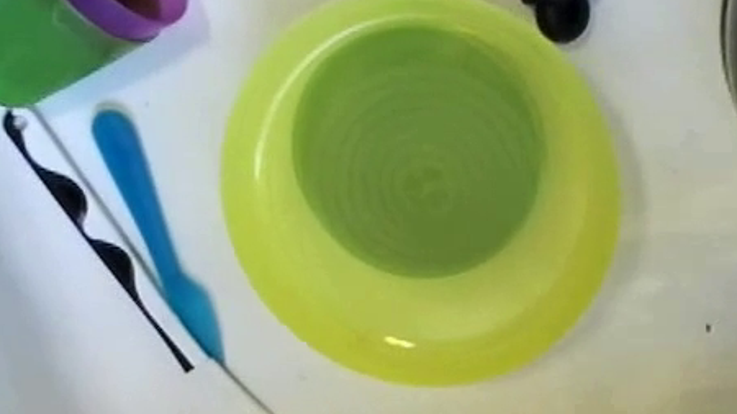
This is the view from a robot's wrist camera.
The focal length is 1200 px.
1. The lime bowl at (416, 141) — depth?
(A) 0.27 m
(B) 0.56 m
(B) 0.56 m
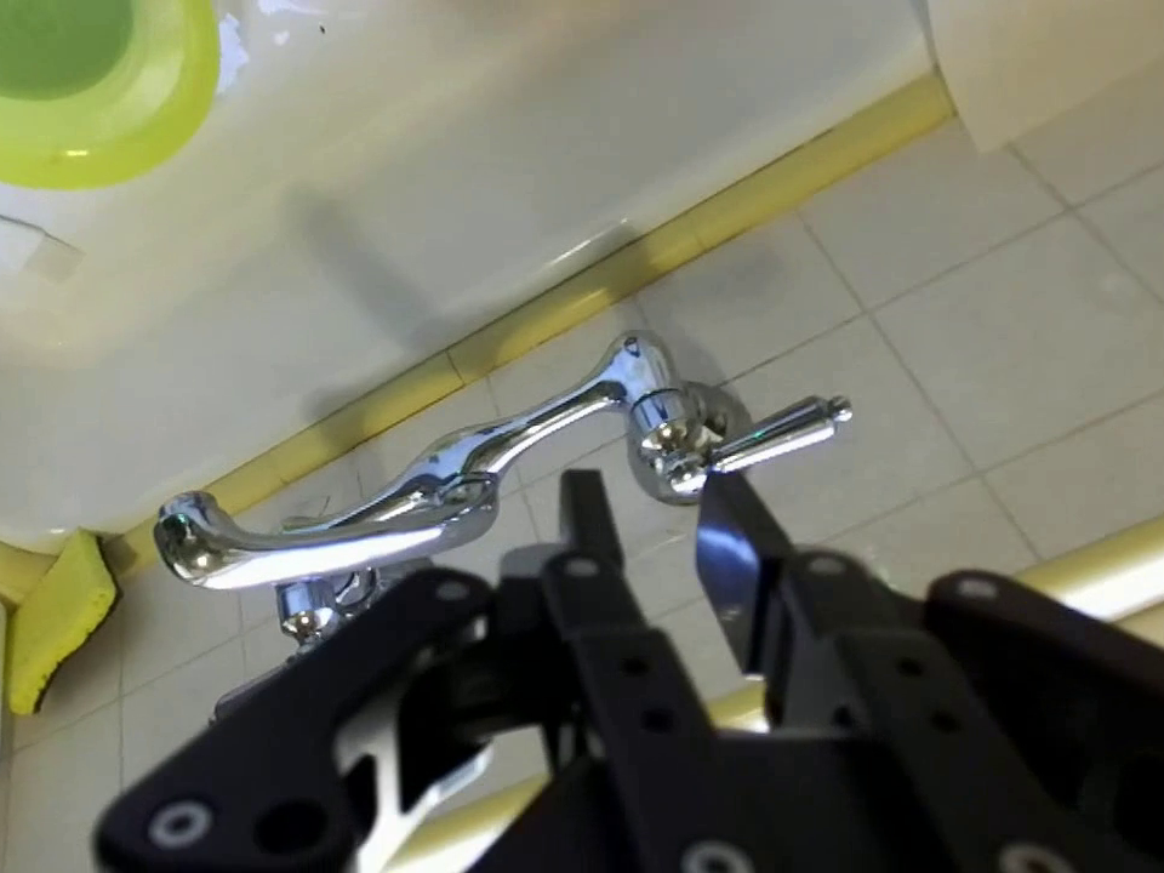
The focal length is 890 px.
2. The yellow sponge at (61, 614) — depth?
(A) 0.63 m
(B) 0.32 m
(A) 0.63 m
